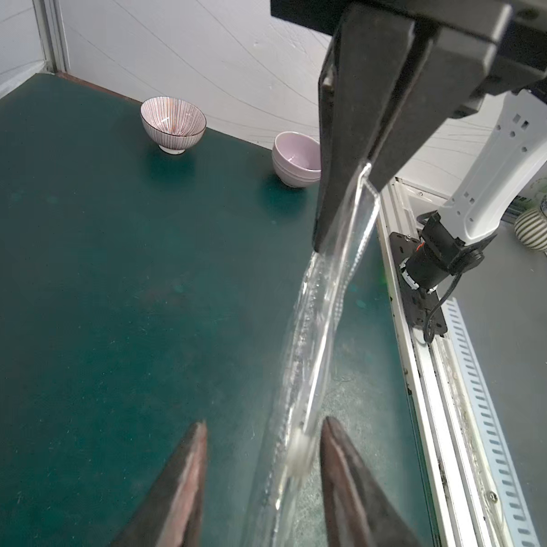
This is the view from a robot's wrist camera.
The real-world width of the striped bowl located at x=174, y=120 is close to 5 inches.
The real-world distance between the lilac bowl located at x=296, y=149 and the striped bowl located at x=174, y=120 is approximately 10 inches.
